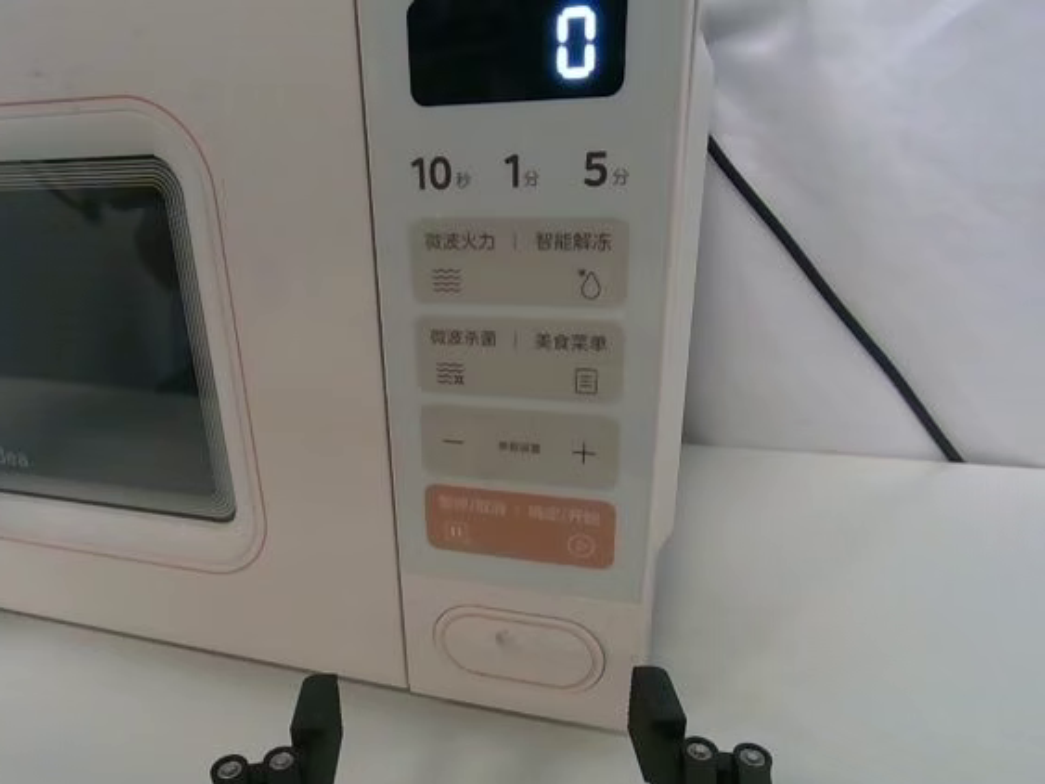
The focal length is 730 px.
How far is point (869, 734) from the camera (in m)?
0.264
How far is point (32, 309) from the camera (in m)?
0.263
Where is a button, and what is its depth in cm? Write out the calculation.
Position in the image: (520, 651)
Opposite edges: (435, 633), (603, 662)
Size in pixels = √((603 − 435)² + (662 − 633)²) = 170 px
Real size ≈ 5.8 cm
Depth = focal length × real size ÷ size in pixels = 730 × 5.8 ÷ 170 = 24.9 cm
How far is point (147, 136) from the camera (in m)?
0.216
